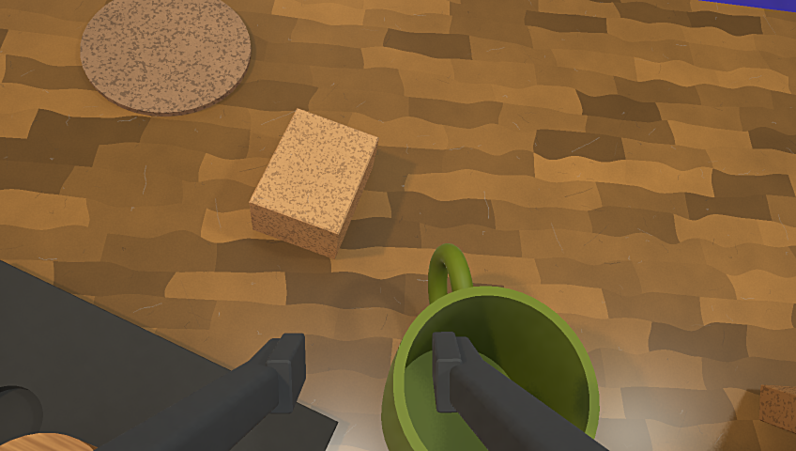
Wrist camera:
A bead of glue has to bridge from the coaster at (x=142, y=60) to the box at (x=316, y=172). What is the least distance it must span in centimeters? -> 5.2
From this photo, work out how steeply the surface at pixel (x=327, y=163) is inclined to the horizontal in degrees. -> 0
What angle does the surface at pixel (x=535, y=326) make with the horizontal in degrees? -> 88
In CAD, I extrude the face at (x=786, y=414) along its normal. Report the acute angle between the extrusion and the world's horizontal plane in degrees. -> 0
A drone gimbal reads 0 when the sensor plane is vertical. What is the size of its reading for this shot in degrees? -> 63
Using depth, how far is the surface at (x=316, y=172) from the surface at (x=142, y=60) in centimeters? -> 14.3
